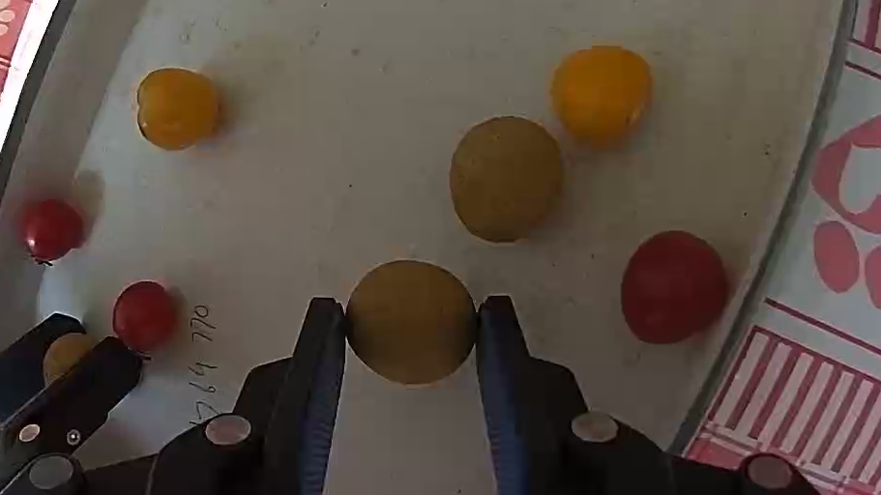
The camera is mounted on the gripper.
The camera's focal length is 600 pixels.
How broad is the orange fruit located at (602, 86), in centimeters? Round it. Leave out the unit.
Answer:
2
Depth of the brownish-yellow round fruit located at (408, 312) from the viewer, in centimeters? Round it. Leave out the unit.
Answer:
12
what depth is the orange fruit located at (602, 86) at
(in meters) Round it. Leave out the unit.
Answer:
0.12
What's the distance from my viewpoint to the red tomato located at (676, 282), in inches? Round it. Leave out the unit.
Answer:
4
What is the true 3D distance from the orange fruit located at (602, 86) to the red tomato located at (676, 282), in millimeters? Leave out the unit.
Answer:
42
